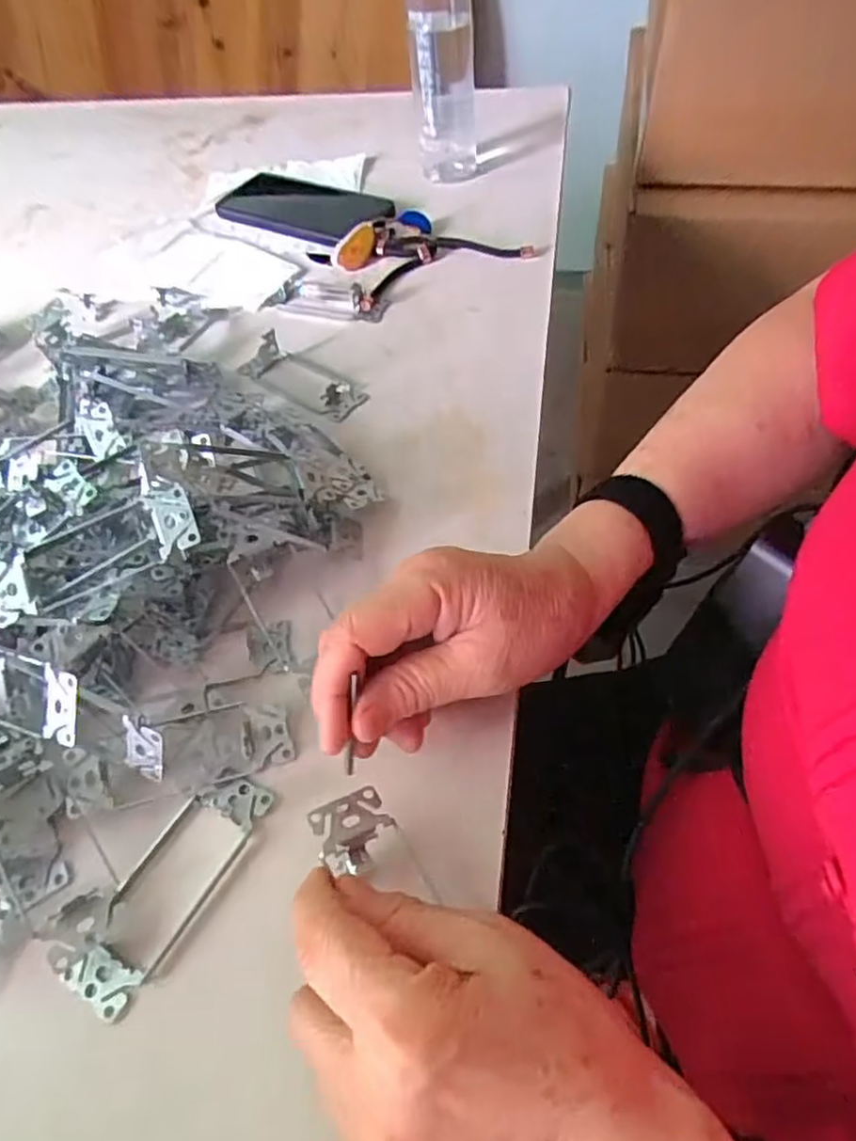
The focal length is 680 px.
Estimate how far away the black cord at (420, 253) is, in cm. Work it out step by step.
Edge pixels: (358, 304), (537, 248)
Actual size: about 16.2 cm
Size in pixels = sqrt((537 - 358)^2 + (304 - 248)^2) = 188 px
Distance = focal length * actual size / size in pixels = 680 * 16.2 / 188 = 58.6 cm
